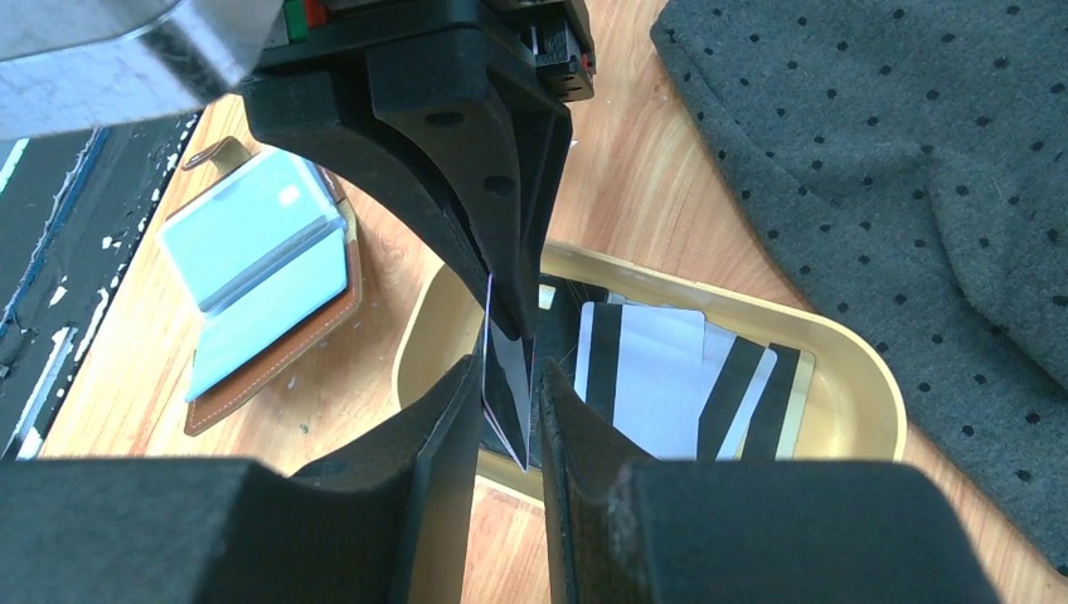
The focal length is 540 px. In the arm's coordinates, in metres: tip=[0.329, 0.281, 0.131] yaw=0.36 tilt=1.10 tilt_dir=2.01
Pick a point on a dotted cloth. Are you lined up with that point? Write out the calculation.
Dotted cloth: pixel (880, 107)
Spot straight below the gripper: (553, 392)
Gap right in the image: about 0.148 m
Gap up in the image: about 0.122 m
Image right, in the arm's axes = (cos(yaw), sin(yaw)) = (cos(0.36), sin(0.36)) = (0.936, 0.352)
Image up, in the arm's axes = (-sin(yaw), cos(yaw)) = (-0.352, 0.936)
Move = gap right * image right + gap up * image up = 0.148 * (0.936, 0.352) + 0.122 * (-0.352, 0.936) = (0.096, 0.166) m
Target = tip + move = (0.329, 0.281) + (0.096, 0.166) = (0.425, 0.447) m
Length of the move = sqrt(0.096^2 + 0.166^2) = 0.192 m
Lined up (within 0.02 m)? 0.192 >= 0.02, so no
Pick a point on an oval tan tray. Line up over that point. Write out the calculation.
Oval tan tray: pixel (854, 408)
Spot straight below the gripper: (553, 392)
Gap right in the image: about 0.124 m
Gap up in the image: about -0.008 m
Image right, in the arm's axes = (cos(yaw), sin(yaw)) = (cos(0.36), sin(0.36)) = (0.936, 0.352)
Image up, in the arm's axes = (-sin(yaw), cos(yaw)) = (-0.352, 0.936)
Move = gap right * image right + gap up * image up = 0.124 * (0.936, 0.352) + (-0.008) * (-0.352, 0.936) = (0.119, 0.036) m
Target = tip + move = (0.329, 0.281) + (0.119, 0.036) = (0.448, 0.317) m
Length of the move = sqrt(0.119^2 + 0.036^2) = 0.124 m
Lined up already (within 0.02 m)? 0.124 >= 0.02, so no
